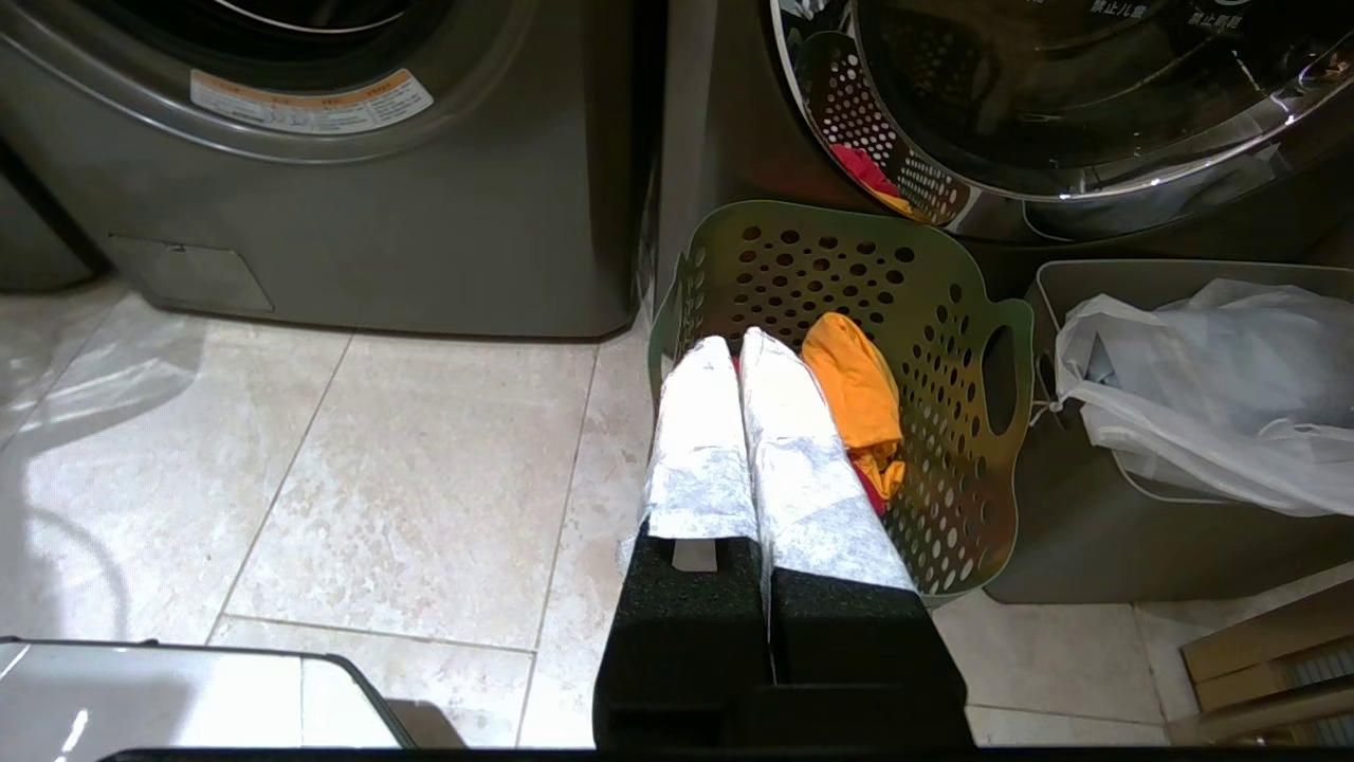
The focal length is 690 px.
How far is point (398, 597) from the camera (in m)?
0.746
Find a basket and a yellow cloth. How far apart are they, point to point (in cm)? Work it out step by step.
Basket: at (783, 262), depth ~ 72.0 cm
Yellow cloth: at (848, 366), depth ~ 74.3 cm
Offset in the image plane ~ 13.1 cm
Depth offset = 74.3 - 72.0 = 2.3 cm
Distance = sqrt(offset in the image plane**2 + depth offset**2) = sqrt(13.1**2 + 2.3**2) = 13.3 cm
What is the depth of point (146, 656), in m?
0.460
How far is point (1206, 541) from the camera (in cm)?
62.9
